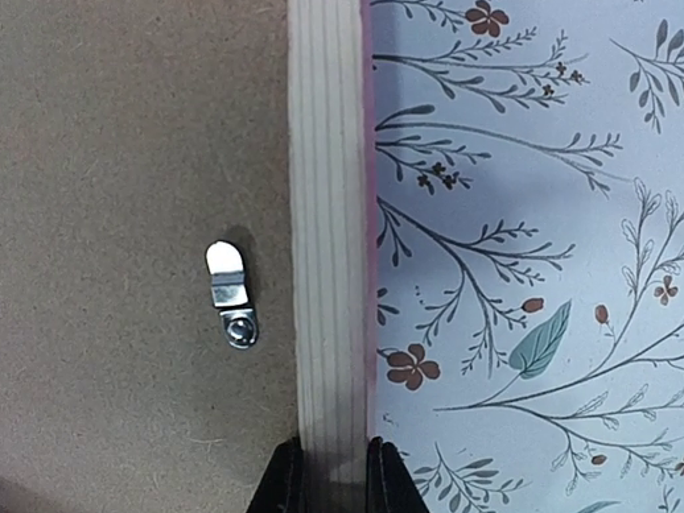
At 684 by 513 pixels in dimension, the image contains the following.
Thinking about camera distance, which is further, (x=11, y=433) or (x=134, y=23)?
(x=11, y=433)

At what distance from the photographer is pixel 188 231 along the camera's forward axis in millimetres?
139

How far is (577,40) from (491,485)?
0.589ft

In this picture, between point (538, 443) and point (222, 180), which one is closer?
point (222, 180)

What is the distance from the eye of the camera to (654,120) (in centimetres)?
13.9

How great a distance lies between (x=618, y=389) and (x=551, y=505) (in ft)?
0.20

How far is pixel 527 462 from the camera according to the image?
16.5 cm

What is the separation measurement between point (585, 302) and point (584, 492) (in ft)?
0.31

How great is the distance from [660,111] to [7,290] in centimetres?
26.8

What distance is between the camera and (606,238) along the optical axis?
0.15 m

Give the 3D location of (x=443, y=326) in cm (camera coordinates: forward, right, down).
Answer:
(15.5, 3.6, 2.5)

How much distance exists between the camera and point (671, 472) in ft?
0.55

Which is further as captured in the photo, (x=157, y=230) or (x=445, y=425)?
(x=445, y=425)

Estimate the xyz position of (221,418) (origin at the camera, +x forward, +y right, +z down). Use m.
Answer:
(0.146, -0.042, 0.057)

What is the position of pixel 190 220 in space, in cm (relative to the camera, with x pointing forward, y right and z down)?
(13.9, -4.9, -1.1)

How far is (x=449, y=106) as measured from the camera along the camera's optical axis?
141 mm

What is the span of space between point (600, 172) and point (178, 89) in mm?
150

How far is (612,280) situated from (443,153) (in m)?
0.08

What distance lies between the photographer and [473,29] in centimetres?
13.6

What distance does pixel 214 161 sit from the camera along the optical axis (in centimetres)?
13.6

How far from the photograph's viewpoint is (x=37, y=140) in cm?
13.8
